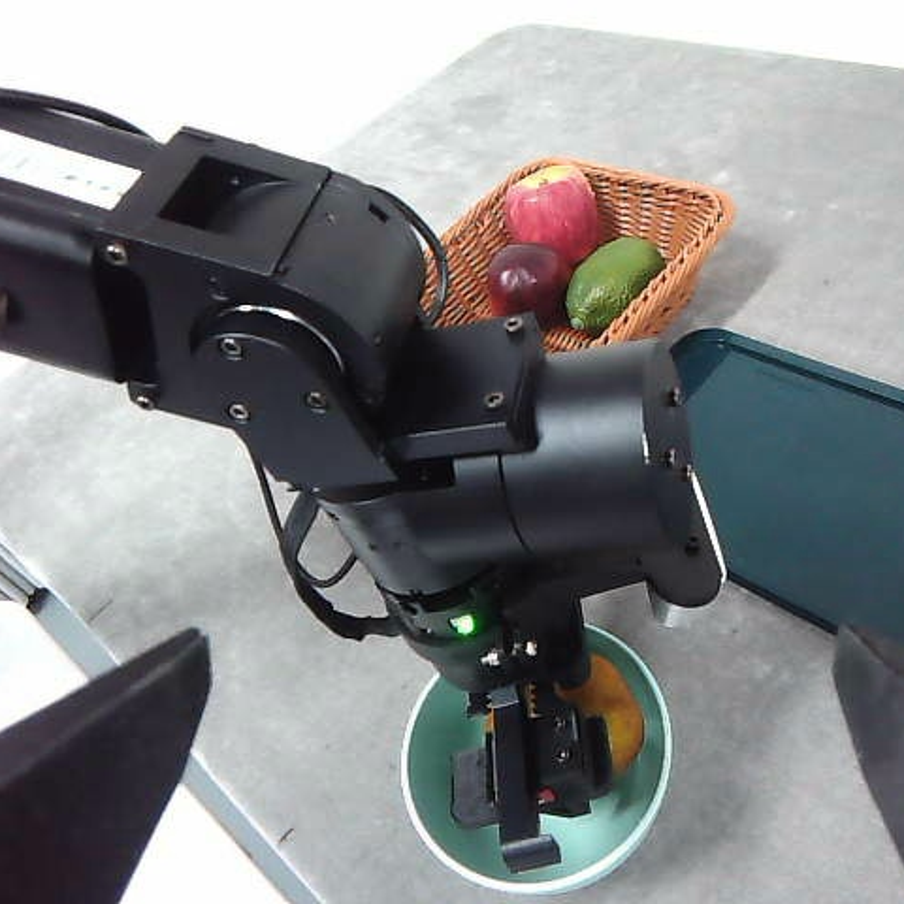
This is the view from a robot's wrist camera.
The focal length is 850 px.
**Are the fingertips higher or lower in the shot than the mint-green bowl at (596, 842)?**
Higher.

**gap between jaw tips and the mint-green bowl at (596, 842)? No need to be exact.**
Roughly 28 cm.

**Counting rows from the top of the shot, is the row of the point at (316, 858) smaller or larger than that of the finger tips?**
Larger.

